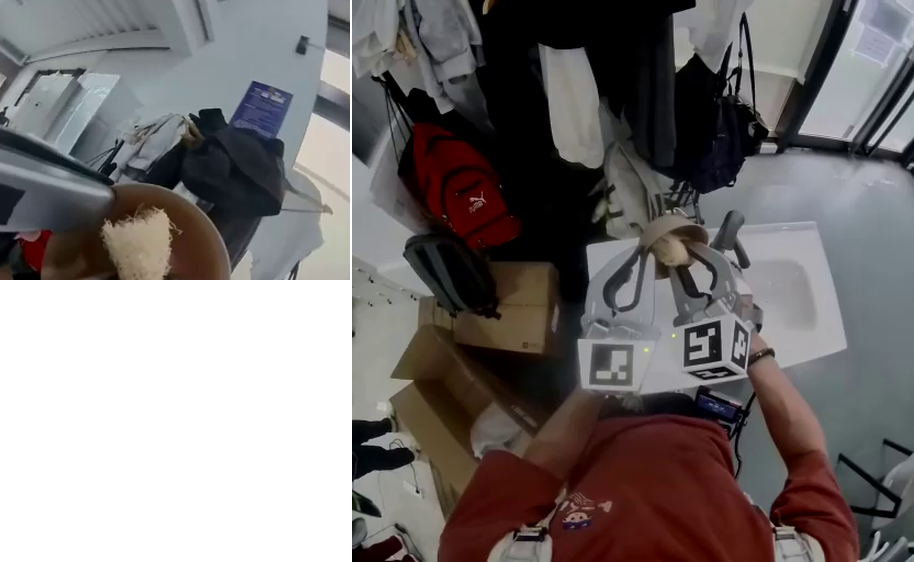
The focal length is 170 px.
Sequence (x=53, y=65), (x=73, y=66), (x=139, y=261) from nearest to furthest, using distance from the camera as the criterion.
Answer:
1. (x=139, y=261)
2. (x=73, y=66)
3. (x=53, y=65)

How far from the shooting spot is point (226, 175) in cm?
51.1

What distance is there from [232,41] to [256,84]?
0.61 metres

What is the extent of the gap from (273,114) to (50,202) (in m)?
1.24

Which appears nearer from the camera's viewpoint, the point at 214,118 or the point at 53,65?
the point at 214,118

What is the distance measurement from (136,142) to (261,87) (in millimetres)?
958

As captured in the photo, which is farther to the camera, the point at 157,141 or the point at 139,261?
the point at 157,141

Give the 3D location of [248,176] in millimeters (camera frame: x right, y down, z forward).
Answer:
(225, 102, 504)

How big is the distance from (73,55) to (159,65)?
200.8cm

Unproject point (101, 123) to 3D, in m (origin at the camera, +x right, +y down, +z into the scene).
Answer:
(-0.492, -0.125, 1.119)

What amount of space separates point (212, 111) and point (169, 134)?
21.8 centimetres

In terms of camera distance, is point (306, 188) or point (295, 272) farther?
point (306, 188)

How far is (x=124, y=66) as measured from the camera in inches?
74.54

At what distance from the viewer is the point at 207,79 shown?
1.40 metres

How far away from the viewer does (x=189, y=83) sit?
1426mm

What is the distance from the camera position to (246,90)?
1233mm

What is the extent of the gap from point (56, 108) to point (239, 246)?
1505 mm

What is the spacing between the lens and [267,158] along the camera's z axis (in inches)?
24.07

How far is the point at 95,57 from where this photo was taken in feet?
7.58

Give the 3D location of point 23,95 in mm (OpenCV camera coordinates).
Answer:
(-4024, -1505, 3752)

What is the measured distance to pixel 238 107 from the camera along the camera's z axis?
3.859 feet

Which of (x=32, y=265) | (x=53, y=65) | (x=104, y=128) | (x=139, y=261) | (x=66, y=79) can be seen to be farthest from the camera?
(x=53, y=65)

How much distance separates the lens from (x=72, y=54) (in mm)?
2686
